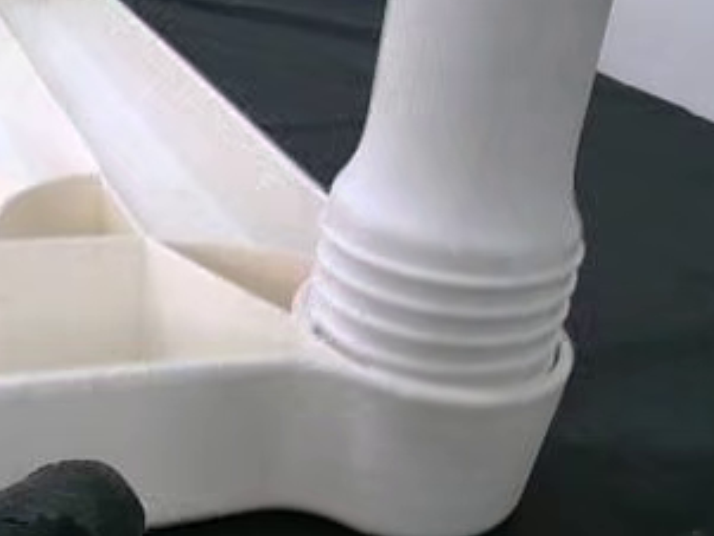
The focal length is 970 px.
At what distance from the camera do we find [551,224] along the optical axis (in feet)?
0.626

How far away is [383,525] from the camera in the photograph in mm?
214

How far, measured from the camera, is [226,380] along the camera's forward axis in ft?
0.658

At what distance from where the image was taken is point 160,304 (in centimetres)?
22.8

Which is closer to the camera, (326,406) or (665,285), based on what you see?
(326,406)

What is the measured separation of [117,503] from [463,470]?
4.99 inches

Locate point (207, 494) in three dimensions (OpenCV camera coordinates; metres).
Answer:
(-0.033, 0.051, 0.211)

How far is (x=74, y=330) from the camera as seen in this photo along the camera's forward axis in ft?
0.729

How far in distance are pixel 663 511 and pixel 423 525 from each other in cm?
6.9

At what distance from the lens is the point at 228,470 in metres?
0.210

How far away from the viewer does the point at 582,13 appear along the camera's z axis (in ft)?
0.580

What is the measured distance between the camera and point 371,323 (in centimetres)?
19.4

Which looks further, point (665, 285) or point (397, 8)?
point (665, 285)

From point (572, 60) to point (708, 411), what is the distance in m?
0.160

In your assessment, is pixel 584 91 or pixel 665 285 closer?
pixel 584 91

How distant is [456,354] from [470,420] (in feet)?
0.055

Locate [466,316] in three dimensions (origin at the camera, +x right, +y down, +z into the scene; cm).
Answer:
(2.1, 1.0, 18.9)

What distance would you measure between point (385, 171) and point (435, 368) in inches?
1.59

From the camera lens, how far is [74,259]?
0.220 m

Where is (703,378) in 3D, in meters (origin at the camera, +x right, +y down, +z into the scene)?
(0.117, 0.037, 0.320)

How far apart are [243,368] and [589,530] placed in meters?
0.095
